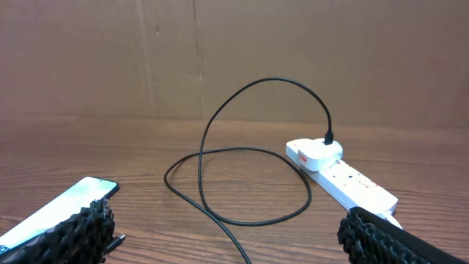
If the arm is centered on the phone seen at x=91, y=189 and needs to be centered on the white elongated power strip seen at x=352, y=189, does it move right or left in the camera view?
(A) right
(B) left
A
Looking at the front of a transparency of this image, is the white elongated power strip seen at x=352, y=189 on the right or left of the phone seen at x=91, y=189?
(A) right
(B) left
A
